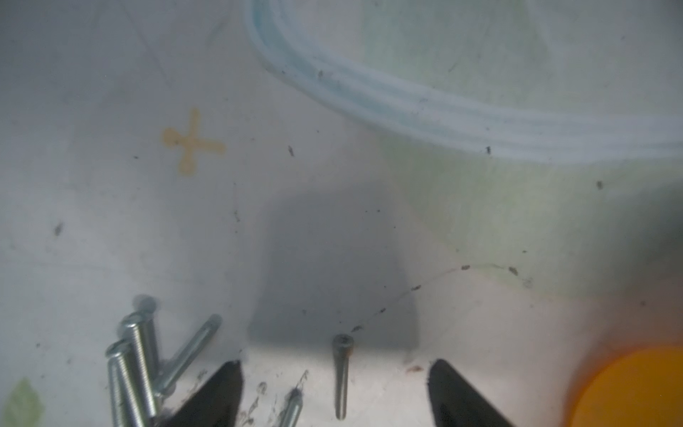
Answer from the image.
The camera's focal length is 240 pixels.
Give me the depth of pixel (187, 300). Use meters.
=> about 0.099 m
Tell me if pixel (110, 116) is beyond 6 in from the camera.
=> no
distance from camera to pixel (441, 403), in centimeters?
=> about 8.0 cm
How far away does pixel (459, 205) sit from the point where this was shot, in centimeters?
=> about 9.9 cm
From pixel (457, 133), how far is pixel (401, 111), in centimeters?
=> about 2.4 cm
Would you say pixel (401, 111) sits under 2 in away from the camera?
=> no
